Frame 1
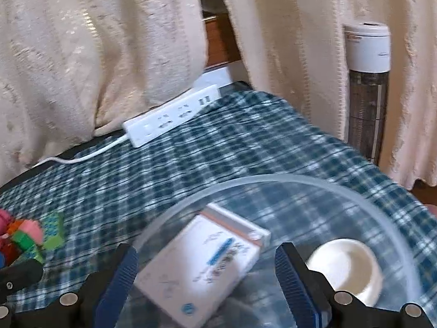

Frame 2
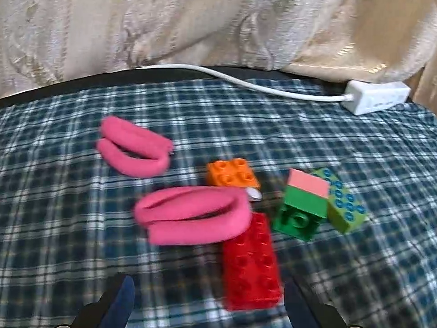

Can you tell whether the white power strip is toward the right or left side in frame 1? left
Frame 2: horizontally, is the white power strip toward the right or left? right
